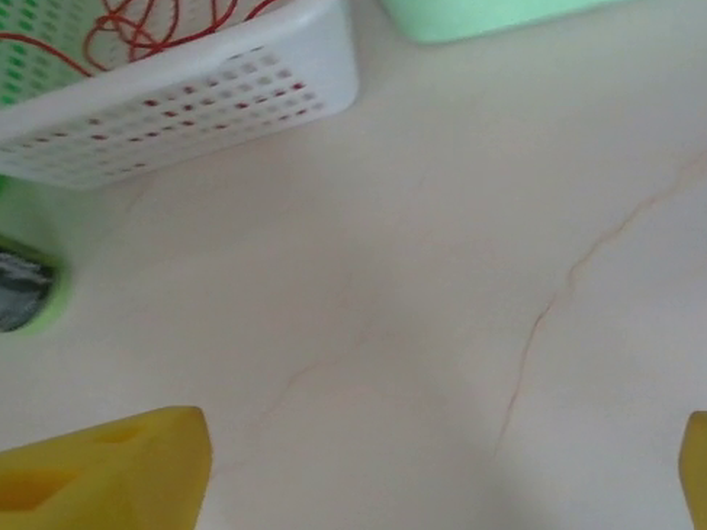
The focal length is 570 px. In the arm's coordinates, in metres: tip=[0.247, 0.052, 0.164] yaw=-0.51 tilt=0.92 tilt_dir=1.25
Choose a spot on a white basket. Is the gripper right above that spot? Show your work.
White basket: at (278, 70)
Where the gripper would land: (537, 472)
Gap right in the image ≈ -0.101 m
Gap up in the image ≈ 0.168 m
Image right, in the arm's axes = (cos(yaw), sin(yaw)) = (cos(-0.51), sin(-0.51)) = (0.873, -0.488)
Image up, in the arm's axes = (-sin(yaw), cos(yaw)) = (0.488, 0.873)
Move = gap right × image right + gap up × image up = -0.101 × (0.873, -0.488) + 0.168 × (0.488, 0.873) = (-0.006, 0.196) m
Target = tip + move = (0.247, 0.052) + (-0.006, 0.196) = (0.241, 0.248) m
Distance to move = √((-0.006)² + 0.196²) = 0.196 m
Lined up (within 0.02 m)? 0.196 ≥ 0.02, so no
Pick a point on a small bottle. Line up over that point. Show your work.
Small bottle: at (21, 283)
Where the gripper would land: (537, 472)
Gap right in the image ≈ -0.263 m
Gap up in the image ≈ 0.092 m
Image right, in the arm's axes = (cos(yaw), sin(yaw)) = (cos(-0.51), sin(-0.51)) = (0.873, -0.488)
Image up, in the arm's axes = (-sin(yaw), cos(yaw)) = (0.488, 0.873)
Move = gap right × image right + gap up × image up = -0.263 × (0.873, -0.488) + 0.092 × (0.488, 0.873) = (-0.185, 0.209) m
Target = tip + move = (0.247, 0.052) + (-0.185, 0.209) = (0.062, 0.261) m
Distance to move = √((-0.185)² + 0.209²) = 0.279 m
Lined up to begin with (within 0.02 m)? 0.279 ≥ 0.02, so no
